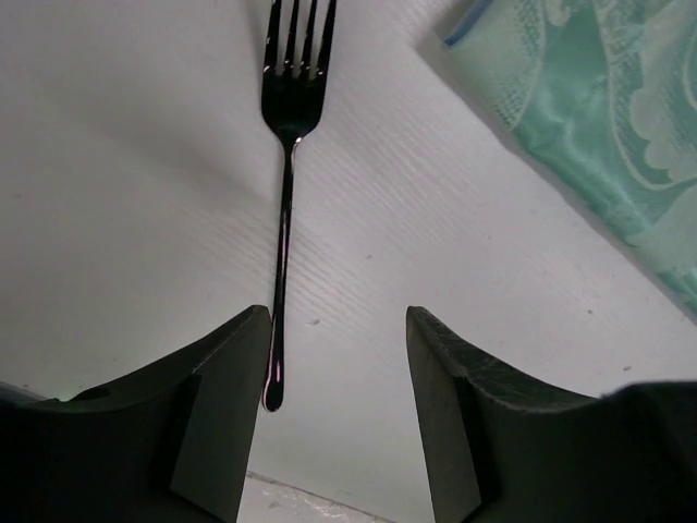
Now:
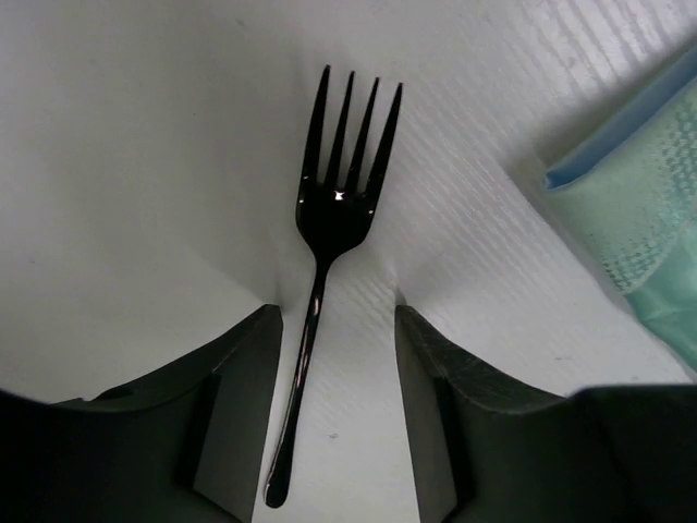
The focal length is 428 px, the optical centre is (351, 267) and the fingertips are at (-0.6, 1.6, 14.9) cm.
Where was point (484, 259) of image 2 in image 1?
[411, 126]
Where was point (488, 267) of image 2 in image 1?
[415, 133]
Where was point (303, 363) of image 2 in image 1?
[283, 255]
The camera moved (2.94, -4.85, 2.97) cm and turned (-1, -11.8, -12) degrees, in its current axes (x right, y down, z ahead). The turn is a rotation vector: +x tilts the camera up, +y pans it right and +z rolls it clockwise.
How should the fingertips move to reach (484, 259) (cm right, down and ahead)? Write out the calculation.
Match in image 1: (411, 126)
Lens distortion: small
Corrected for the turn = (411, 126) rotated by (1, 11.8, 12) degrees = (536, 135)
Disparity in y = 135 - 259 = -124 px
Pixels from centre = 135 - 267 = -132 px
Depth = (focal length · move down - pixels from centre · move ahead) / disparity = (428 · (-4.85) - (-132) · 2.97) / (-124) = (-2075.8 - (-392.04)) / (-124) = -1683.76 / (-124) = 13.6 cm
Right of the camera = (x - centre x) · depth / focal length = (484 - 351) · 13.6 / 428 = 4.2 cm
Down from the camera = (y - centre y) · depth / focal length = (259 - 267) · 13.6 / 428 = -0.3 cm
Offset = (right, down, depth) - fingertips = (4.2, -0.3, 13.6) - (-0.6, 1.6, 14.9) = (4.8, -1.9, -1.3) cm
Is that point where the fingertips would close? no
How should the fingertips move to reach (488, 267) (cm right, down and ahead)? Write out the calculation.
Match in image 1: (415, 133)
Lens distortion: small
Corrected for the turn = (415, 133) rotated by (1, 11.8, 12) degrees = (539, 143)
Disparity in y = 143 - 267 = -124 px
Pixels from centre = 143 - 267 = -124 px
Depth = (focal length · move down - pixels from centre · move ahead) / disparity = (428 · (-4.85) - (-124) · 2.97) / (-124) = (-2075.8 - (-368.28)) / (-124) = -1707.52 / (-124) = 13.8 cm
Right of the camera = (x - centre x) · depth / focal length = (488 - 351) · 13.8 / 428 = 4.4 cm
Down from the camera = (y - centre y) · depth / focal length = (267 - 267) · 13.8 / 428 = 0.0 cm
Offset = (right, down, depth) - fingertips = (4.4, 0.0, 13.8) - (-0.6, 1.6, 14.9) = (5.0, -1.6, -1.1) cm
Is that point where the fingertips would close? no
